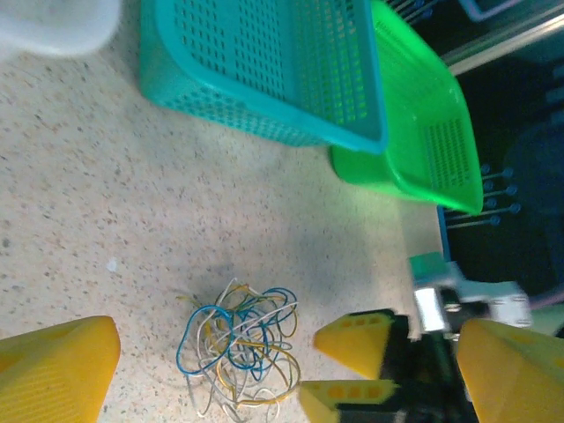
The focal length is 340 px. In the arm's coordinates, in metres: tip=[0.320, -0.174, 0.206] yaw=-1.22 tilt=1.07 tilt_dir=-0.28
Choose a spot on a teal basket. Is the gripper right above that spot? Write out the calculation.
Teal basket: pixel (283, 70)
Spot straight below the gripper: (70, 325)
Error right in the image ~ 0.176 m
Error up in the image ~ 0.299 m
Image right, in the arm's axes = (cos(yaw), sin(yaw)) = (cos(-1.22), sin(-1.22)) = (0.344, -0.939)
Image up, in the arm's axes = (-sin(yaw), cos(yaw)) = (0.939, 0.344)
Move = error right * image right + error up * image up = 0.176 * (0.344, -0.939) + 0.299 * (0.939, 0.344) = (0.341, -0.062) m
Target = tip + move = (0.320, -0.174) + (0.341, -0.062) = (0.661, -0.236) m
Length of the move = sqrt(0.341**2 + (-0.062)**2) = 0.347 m
Lined up (within 0.02 m)? 0.347 >= 0.02, so no
